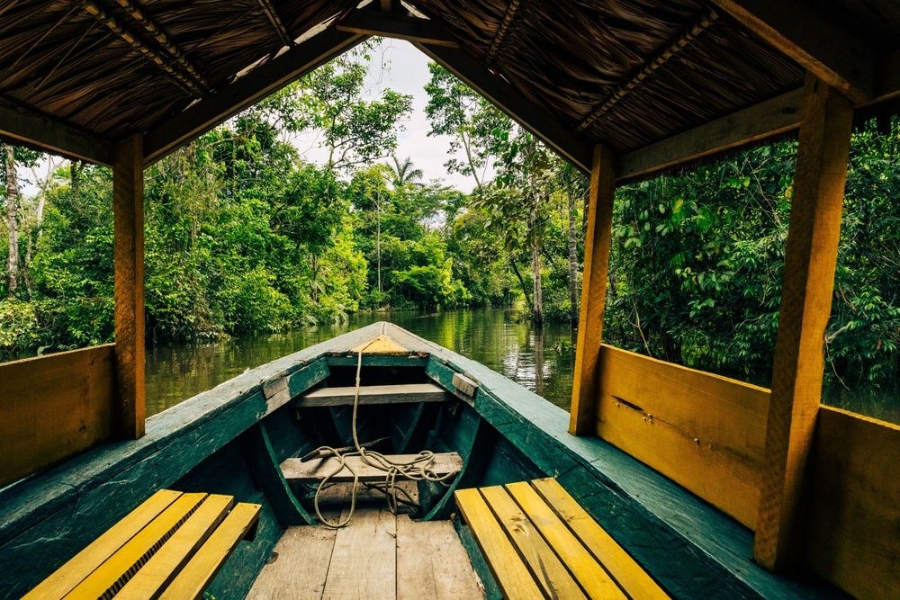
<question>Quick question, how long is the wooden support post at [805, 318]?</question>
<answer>3.9 ft</answer>
